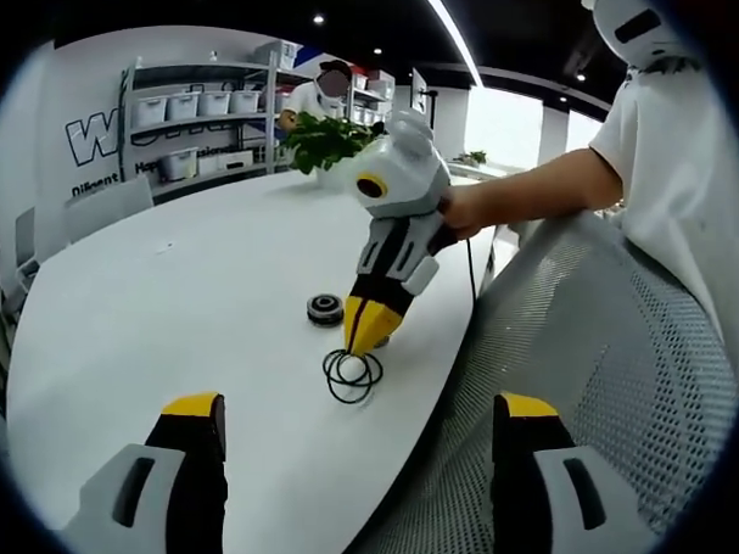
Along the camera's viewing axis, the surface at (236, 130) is 234.9 cm out.
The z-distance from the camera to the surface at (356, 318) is 21.4 cm.
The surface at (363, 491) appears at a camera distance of 13.4 cm.
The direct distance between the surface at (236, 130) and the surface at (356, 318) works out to 314.1 cm.
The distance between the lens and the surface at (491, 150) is 470.9 cm.
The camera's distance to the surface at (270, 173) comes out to 242.1 cm.
